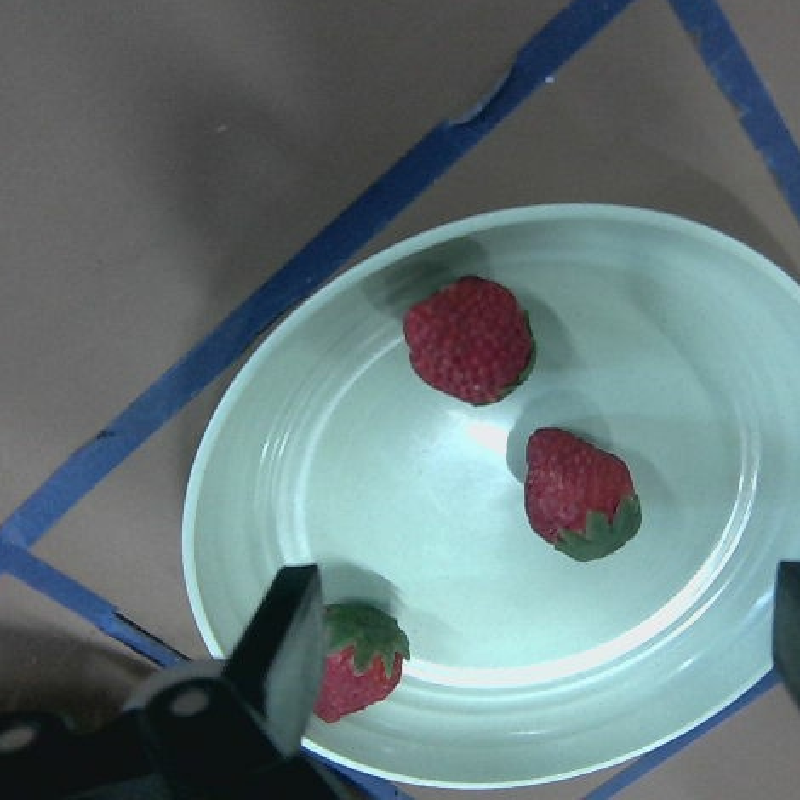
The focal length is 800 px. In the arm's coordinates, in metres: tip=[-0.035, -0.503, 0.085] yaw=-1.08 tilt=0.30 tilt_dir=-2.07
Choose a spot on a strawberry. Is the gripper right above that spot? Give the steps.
Strawberry: pixel (467, 332)
Spot straight below the gripper: (491, 410)
Offset right in the image ≈ -0.008 m
Offset up in the image ≈ 0.032 m
Image right, in the arm's axes = (cos(yaw), sin(yaw)) = (cos(-1.08), sin(-1.08)) = (0.471, -0.882)
Image up, in the arm's axes = (-sin(yaw), cos(yaw)) = (0.882, 0.471)
Move = offset right × image right + offset up × image up = -0.008 × (0.471, -0.882) + 0.032 × (0.882, 0.471) = (0.024, 0.022) m
New position = tip + move = (-0.035, -0.503) + (0.024, 0.022) = (-0.011, -0.481) m
Length of the move = √(0.024² + 0.022²) = 0.033 m
Lined up (within 0.02 m)? 0.033 ≥ 0.02, so no
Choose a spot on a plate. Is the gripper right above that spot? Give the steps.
Plate: pixel (686, 356)
Spot straight below the gripper: (491, 410)
Offset right in the image ≈ 0.057 m
Offset up in the image ≈ 0.013 m
Image right, in the arm's axes = (cos(yaw), sin(yaw)) = (cos(-1.08), sin(-1.08)) = (0.471, -0.882)
Image up, in the arm's axes = (-sin(yaw), cos(yaw)) = (0.882, 0.471)
Move = offset right × image right + offset up × image up = 0.057 × (0.471, -0.882) + 0.013 × (0.882, 0.471) = (0.038, -0.044) m
New position = tip + move = (-0.035, -0.503) + (0.038, -0.044) = (0.003, -0.547) m
Length of the move = √(0.038² + (-0.044)²) = 0.058 m
Lined up (within 0.02 m)? 0.058 ≥ 0.02, so no
